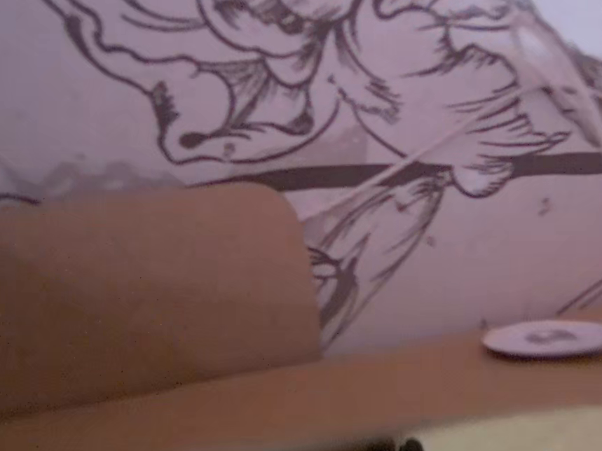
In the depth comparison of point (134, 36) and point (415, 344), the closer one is point (134, 36).
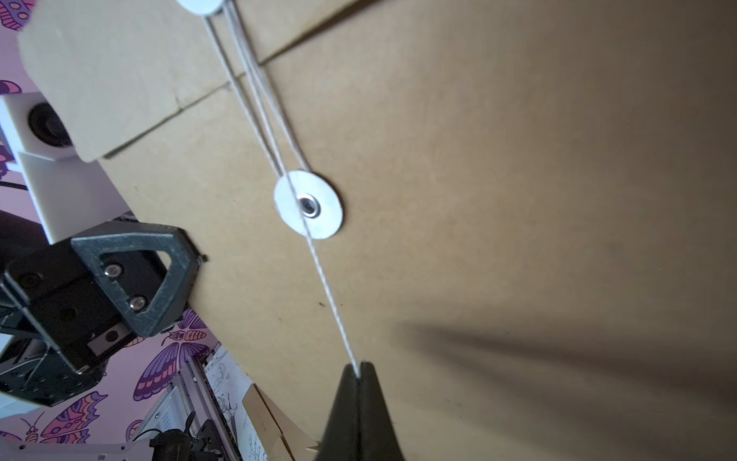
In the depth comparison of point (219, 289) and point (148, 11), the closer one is point (148, 11).
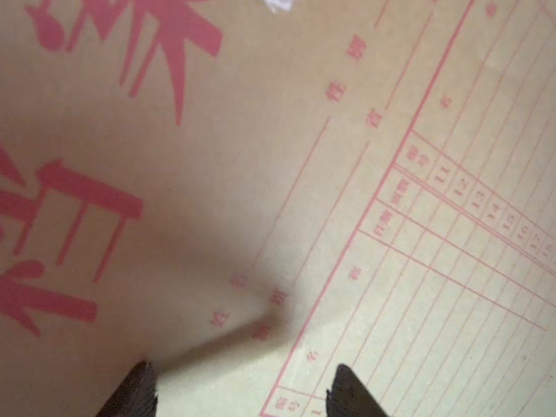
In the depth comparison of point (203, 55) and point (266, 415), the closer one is point (203, 55).
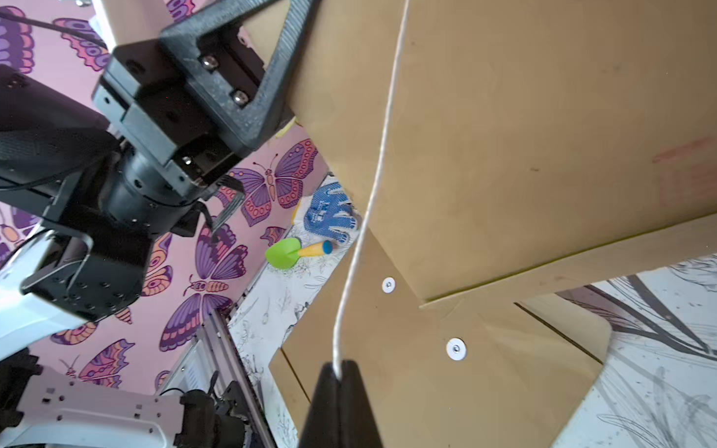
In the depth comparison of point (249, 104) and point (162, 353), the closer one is point (249, 104).
